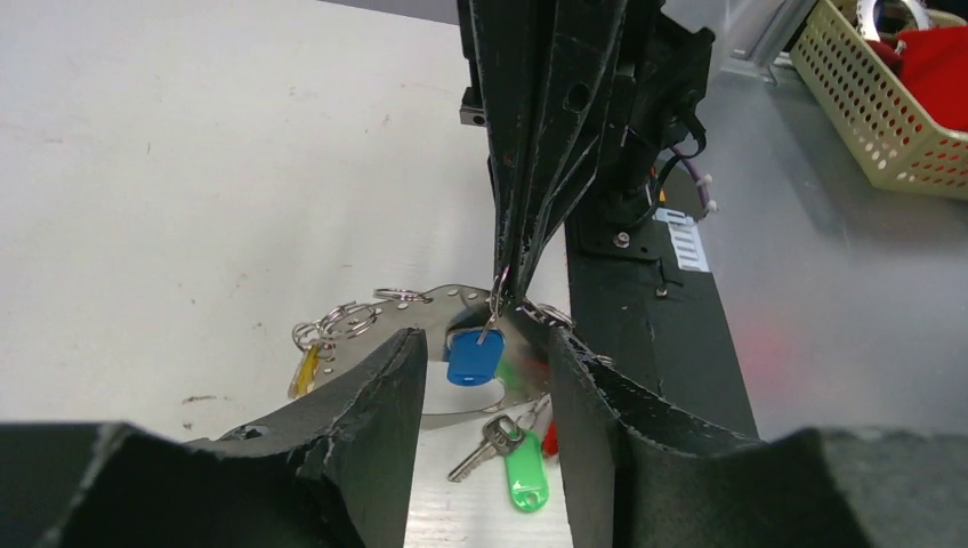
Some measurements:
Prompt: how big is the green tag lengthwise
Measure in m.
Response: 0.037

Prompt: is the green tag over 0.036 m wide
Write 1 for yes and 0 for no.
Response: 0

Prompt: How broad is the blue-tagged key at pixel <475, 359> in m?
Response: 0.022

Prompt: depth from camera for the green tag
Measure in m.
Response: 0.299

Prompt: Where along the depth axis is the blue-tagged key at pixel <475, 359>, counting from the camera in m?
Response: 0.211

